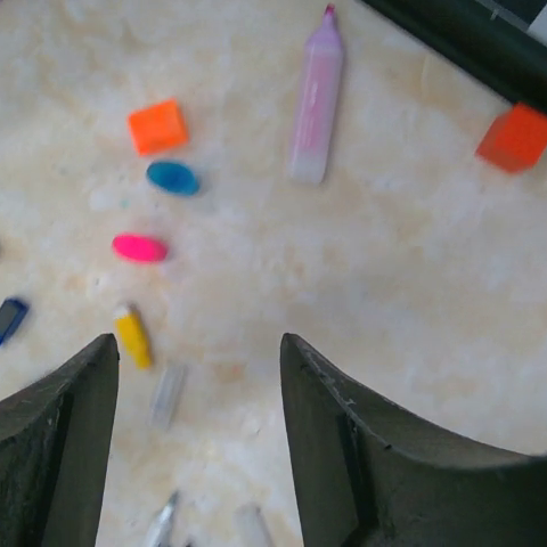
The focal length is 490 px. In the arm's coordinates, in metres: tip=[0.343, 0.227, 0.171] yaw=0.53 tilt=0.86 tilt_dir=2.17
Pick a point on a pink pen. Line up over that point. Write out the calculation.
Pink pen: at (325, 48)
Going straight down, the gripper lands at: (224, 308)
Error right in the picture ≈ 0.057 m
Error up in the picture ≈ 0.151 m
Picture right, in the arm's axes = (cos(yaw), sin(yaw)) = (cos(0.53), sin(0.53)) = (0.863, 0.506)
Picture up, in the arm's axes = (-sin(yaw), cos(yaw)) = (-0.506, 0.863)
Move = error right * picture right + error up * picture up = 0.057 * (0.863, 0.506) + 0.151 * (-0.506, 0.863) = (-0.027, 0.159) m
New position = tip + move = (0.343, 0.227) + (-0.027, 0.159) = (0.316, 0.386) m
Length of the move = sqrt((-0.027)^2 + 0.159^2) = 0.161 m
Lined up already (within 0.02 m)? 0.161 >= 0.02, so no
